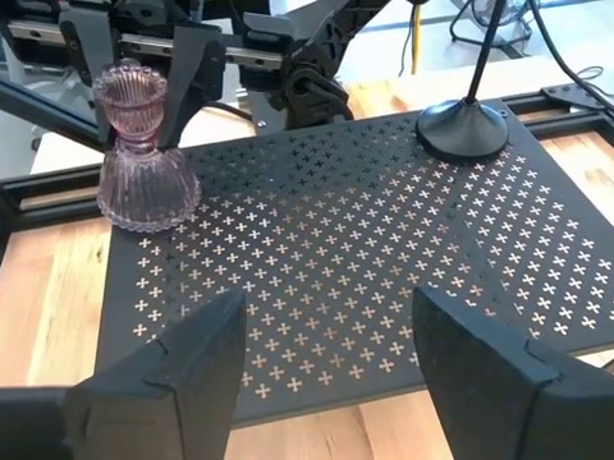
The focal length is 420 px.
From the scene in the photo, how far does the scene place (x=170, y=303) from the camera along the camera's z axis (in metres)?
0.239

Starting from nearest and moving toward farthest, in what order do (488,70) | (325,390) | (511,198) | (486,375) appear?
(486,375) < (325,390) < (511,198) < (488,70)

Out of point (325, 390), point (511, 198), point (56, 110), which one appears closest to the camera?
point (325, 390)

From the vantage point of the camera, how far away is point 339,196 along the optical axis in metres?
0.289

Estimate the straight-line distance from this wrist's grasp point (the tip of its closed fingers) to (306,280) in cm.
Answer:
13.7

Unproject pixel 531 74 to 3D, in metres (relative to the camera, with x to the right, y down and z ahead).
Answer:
(0.324, -0.224, 0.603)

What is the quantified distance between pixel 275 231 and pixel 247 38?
138 mm

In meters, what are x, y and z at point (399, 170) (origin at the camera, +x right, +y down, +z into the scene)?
(0.067, -0.043, 0.303)

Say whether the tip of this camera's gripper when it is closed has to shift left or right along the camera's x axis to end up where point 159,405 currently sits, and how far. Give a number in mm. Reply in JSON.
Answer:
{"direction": "left", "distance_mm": 25}

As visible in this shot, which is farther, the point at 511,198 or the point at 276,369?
the point at 511,198

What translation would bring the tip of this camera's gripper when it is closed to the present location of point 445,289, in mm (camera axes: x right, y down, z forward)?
(72, 15, 130)

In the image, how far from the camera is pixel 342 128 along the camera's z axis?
1.098 ft

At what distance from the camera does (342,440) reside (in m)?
0.311

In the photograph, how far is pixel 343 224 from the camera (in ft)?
0.894

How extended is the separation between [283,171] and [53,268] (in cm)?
28.8

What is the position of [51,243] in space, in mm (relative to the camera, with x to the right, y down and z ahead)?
(-281, 15, 445)

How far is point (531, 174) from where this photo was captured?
0.295m

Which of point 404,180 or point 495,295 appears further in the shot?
point 404,180

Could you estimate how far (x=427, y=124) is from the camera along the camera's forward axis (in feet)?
1.037

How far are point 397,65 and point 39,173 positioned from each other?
207.1 cm

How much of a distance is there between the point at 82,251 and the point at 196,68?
0.279 meters

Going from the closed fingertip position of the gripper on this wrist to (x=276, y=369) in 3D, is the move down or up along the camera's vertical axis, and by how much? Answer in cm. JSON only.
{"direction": "down", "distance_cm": 5.3}

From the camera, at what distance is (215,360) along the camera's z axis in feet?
0.238

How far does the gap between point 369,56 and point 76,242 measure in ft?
7.106

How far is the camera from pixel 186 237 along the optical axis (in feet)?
0.884

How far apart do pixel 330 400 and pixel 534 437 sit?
0.153 meters

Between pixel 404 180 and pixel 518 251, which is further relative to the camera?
pixel 404 180
